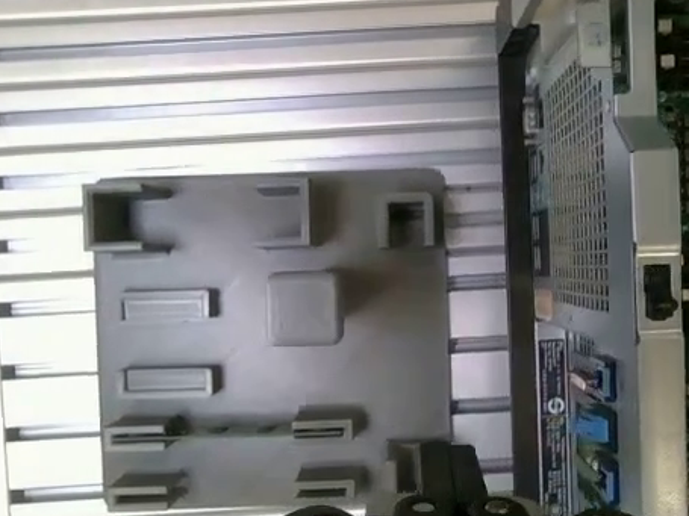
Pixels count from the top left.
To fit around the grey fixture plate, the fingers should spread 218 millimetres.
